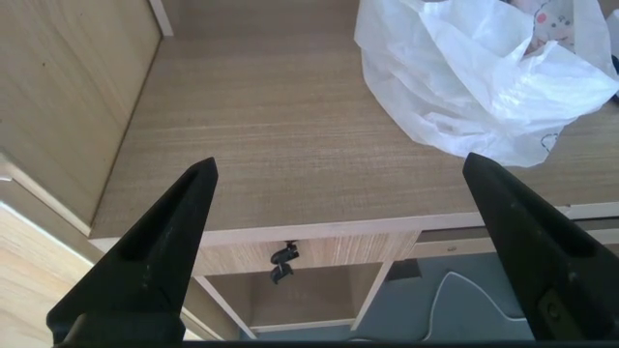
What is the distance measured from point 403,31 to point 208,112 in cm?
21.8

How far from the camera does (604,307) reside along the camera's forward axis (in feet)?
0.216

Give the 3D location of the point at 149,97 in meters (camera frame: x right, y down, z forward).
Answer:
(-0.186, -0.099, 0.365)

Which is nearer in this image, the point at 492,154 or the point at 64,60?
the point at 64,60

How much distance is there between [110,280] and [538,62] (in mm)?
283

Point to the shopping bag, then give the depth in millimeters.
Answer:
(484, 77), 245 millimeters

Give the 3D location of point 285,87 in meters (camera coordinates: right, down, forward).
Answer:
(-0.028, -0.112, 0.375)

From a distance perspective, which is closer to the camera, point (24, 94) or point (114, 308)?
point (114, 308)

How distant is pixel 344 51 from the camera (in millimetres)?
417

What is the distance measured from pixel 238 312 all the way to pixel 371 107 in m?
0.493

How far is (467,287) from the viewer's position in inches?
35.34

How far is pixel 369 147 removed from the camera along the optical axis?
0.322 meters

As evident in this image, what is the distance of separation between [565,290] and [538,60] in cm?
21.5

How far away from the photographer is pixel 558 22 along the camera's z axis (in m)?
0.358

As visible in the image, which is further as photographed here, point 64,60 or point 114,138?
point 114,138

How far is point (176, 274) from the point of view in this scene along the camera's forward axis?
92 millimetres

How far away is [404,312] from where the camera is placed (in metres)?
0.859

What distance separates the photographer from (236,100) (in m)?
0.363
